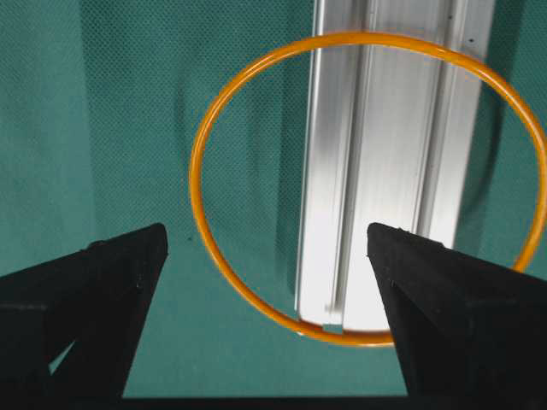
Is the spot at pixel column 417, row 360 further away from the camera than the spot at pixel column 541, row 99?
No
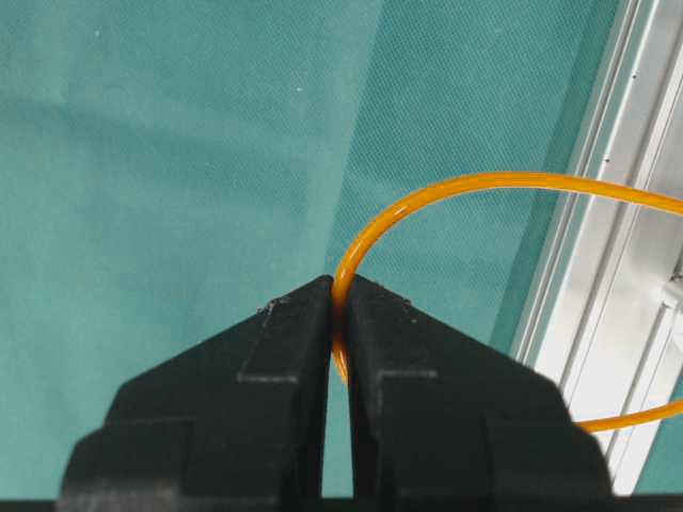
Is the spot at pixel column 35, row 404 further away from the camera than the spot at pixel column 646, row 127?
Yes
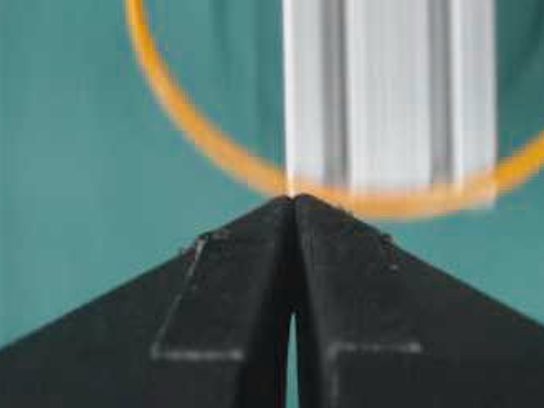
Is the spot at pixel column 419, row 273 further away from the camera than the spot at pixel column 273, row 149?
No
